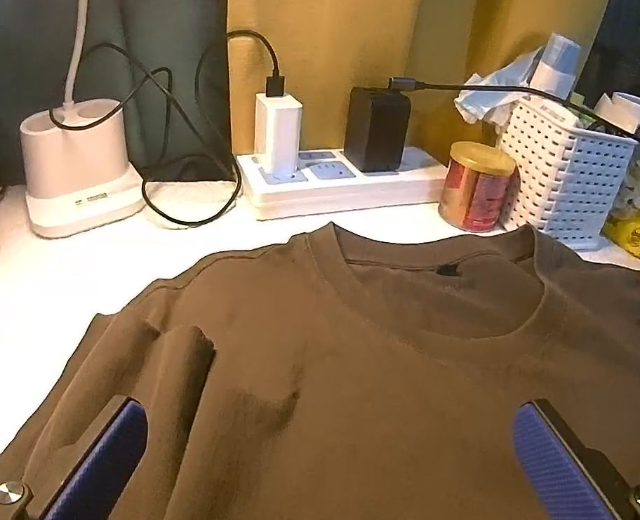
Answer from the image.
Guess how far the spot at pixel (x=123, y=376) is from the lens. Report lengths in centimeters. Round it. 17 cm
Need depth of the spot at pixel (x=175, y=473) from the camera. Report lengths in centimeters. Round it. 15 cm
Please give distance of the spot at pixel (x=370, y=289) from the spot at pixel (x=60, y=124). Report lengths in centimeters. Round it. 26 cm
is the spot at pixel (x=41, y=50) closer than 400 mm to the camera yes
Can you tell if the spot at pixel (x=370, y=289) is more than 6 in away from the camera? yes
